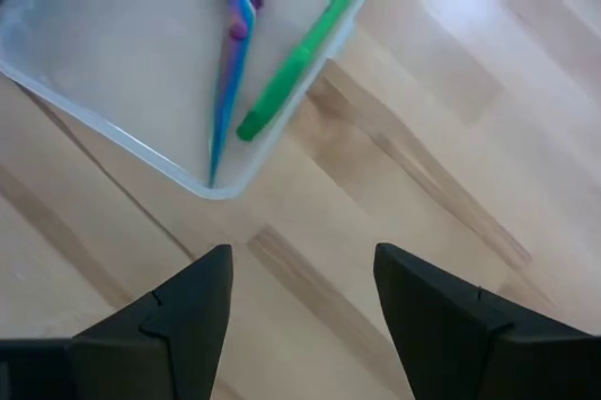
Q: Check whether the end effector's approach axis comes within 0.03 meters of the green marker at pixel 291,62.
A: no
